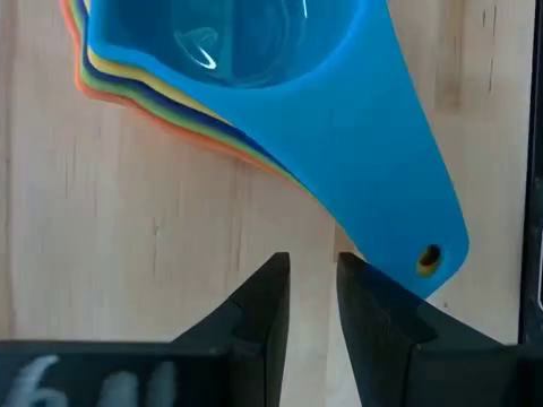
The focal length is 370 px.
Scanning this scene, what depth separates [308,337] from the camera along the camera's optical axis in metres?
0.155

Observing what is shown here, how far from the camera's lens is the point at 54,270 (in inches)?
5.51

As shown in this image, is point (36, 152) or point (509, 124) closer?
point (36, 152)

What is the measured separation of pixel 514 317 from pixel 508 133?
0.286ft

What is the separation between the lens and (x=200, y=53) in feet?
0.427

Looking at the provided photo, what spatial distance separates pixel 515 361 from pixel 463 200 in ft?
0.476

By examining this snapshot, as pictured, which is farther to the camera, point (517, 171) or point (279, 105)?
point (517, 171)

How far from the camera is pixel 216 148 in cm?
14.3

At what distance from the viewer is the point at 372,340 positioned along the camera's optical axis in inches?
2.93

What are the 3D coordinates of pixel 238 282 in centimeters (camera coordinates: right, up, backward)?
(-1.4, -3.2, -15.0)

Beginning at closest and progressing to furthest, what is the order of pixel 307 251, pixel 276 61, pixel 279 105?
pixel 279 105
pixel 276 61
pixel 307 251

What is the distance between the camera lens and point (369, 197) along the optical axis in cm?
9.2

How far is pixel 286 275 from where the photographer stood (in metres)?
0.087

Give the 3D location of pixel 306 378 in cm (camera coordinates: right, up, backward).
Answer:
(1.5, -7.5, -15.5)

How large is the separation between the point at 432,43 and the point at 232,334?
0.522 feet

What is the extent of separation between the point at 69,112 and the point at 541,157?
207 mm

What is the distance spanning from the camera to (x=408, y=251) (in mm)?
98
